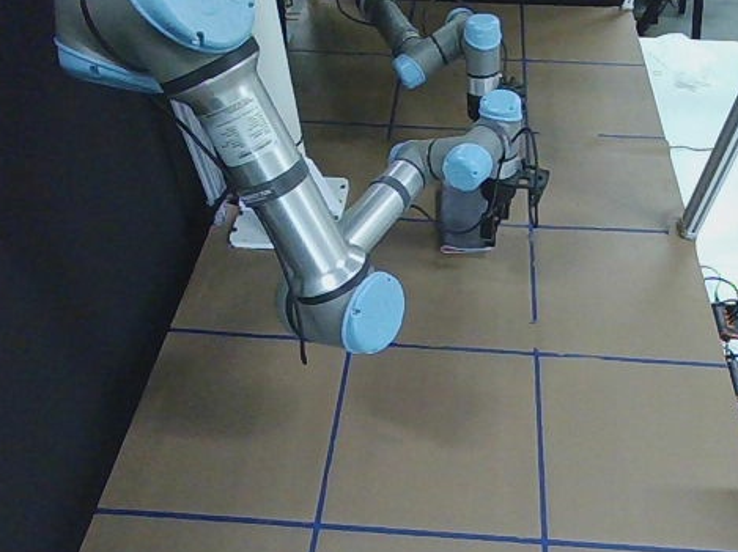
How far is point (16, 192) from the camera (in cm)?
87.9
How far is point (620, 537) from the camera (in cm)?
101.4
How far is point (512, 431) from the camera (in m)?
1.128
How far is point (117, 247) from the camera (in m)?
1.193
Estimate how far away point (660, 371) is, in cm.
121.2
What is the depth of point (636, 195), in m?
1.538
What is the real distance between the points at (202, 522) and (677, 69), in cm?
214.9
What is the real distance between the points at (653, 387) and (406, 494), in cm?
55.5
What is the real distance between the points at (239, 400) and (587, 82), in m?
1.493
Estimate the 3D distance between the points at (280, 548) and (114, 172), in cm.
79.4
